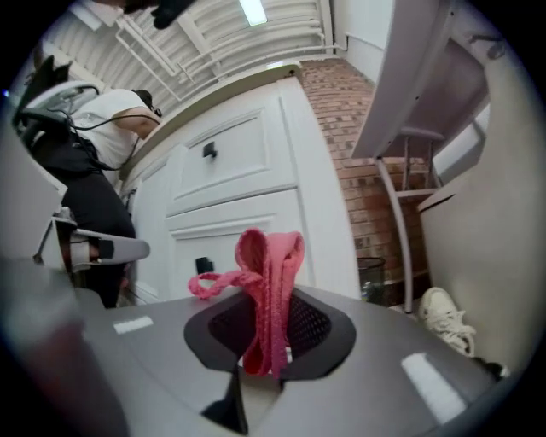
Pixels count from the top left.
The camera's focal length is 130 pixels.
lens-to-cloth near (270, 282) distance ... 3 inches
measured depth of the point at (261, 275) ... 3 inches
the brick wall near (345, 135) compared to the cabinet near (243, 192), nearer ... the cabinet
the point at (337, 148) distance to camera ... 26 inches
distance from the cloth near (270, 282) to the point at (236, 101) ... 15 inches
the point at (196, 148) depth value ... 10 inches
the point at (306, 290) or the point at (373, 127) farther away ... the point at (373, 127)
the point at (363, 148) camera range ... 18 inches
